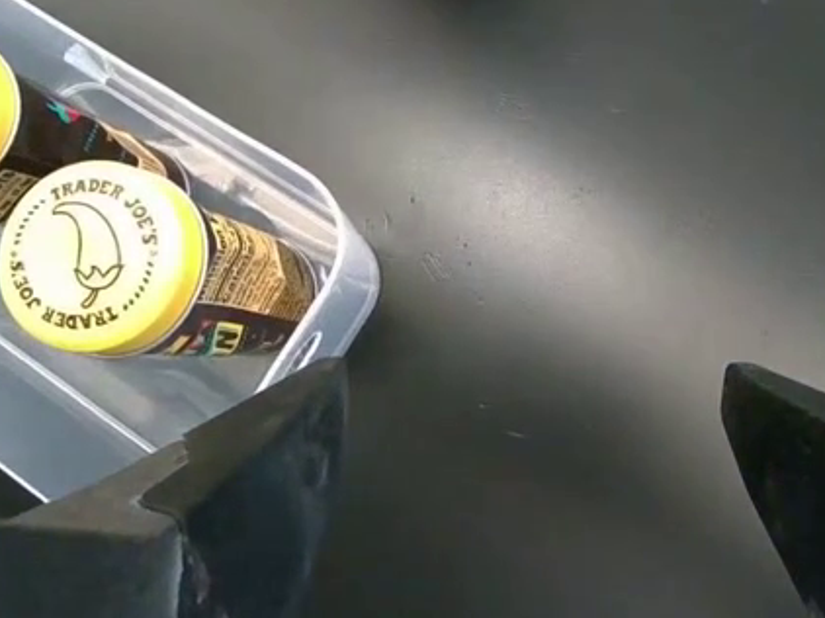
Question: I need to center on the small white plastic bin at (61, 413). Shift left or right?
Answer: left

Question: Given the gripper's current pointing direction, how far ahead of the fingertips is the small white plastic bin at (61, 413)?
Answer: 4.9 inches

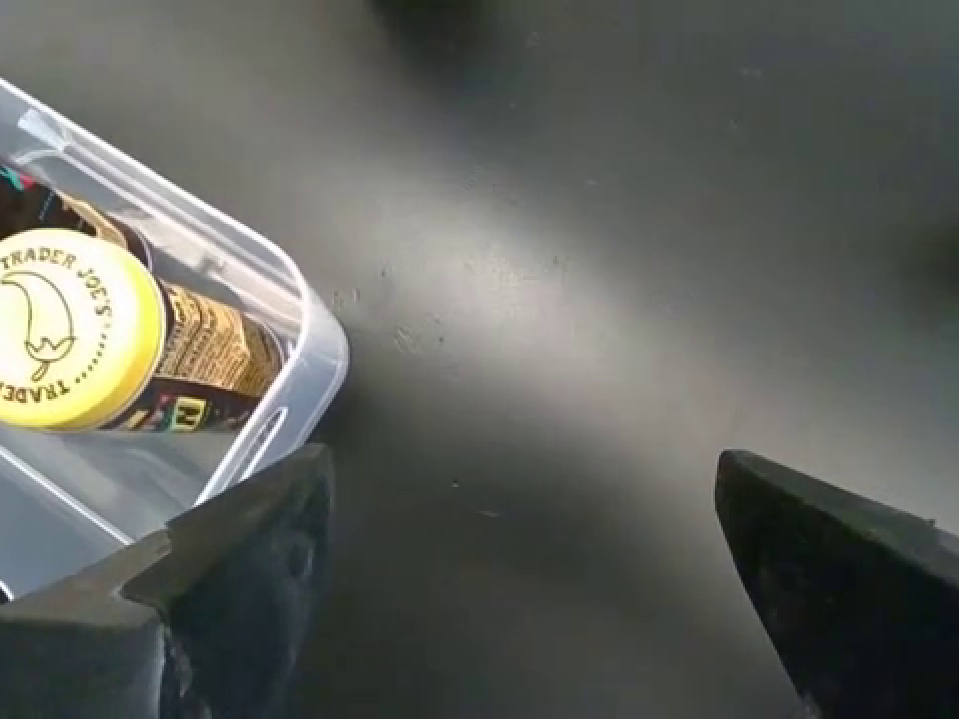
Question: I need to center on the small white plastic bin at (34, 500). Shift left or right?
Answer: left

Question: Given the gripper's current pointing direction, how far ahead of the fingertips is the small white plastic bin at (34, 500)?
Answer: 4.9 inches

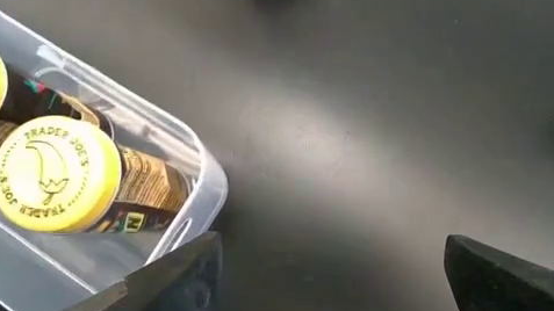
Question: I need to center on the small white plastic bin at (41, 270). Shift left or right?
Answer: left

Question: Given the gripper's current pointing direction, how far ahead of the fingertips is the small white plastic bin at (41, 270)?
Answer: 4.7 inches

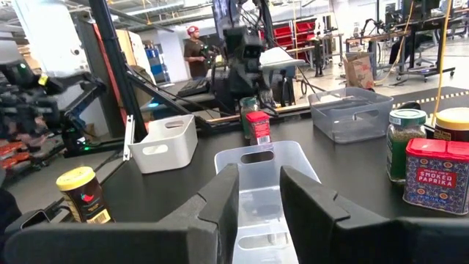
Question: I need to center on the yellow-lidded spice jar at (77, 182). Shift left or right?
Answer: left

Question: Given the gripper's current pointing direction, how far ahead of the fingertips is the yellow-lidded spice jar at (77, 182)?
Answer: 7.8 inches

